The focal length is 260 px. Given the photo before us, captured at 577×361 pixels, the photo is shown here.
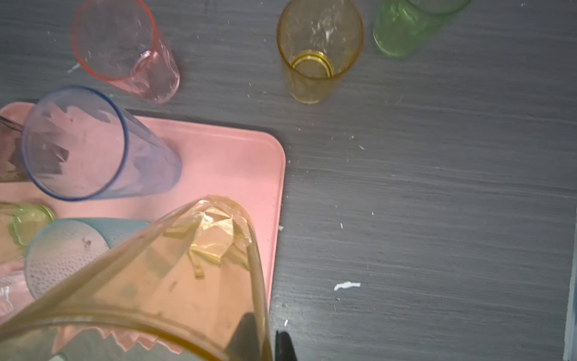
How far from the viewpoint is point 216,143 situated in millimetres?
332

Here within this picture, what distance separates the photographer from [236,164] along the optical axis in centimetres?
33.0

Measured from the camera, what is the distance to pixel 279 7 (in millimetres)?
349

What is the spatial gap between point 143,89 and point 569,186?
52.8 centimetres

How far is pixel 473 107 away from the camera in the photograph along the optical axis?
343mm

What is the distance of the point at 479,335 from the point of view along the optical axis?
1.052ft

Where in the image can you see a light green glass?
[420,10]

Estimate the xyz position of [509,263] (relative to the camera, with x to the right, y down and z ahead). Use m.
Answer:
(0.277, 0.098, 0.329)

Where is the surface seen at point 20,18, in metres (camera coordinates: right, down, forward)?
(-0.360, -0.204, 0.341)

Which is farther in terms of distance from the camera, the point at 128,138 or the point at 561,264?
the point at 561,264

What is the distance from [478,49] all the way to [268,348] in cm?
42.1

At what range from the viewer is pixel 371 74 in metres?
0.34

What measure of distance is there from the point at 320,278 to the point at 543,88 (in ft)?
1.19

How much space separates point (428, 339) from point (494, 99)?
29.8 centimetres

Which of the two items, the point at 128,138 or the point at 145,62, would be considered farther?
the point at 145,62

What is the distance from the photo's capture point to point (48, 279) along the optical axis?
7.97 inches

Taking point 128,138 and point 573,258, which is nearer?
point 128,138

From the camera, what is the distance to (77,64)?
0.34 m
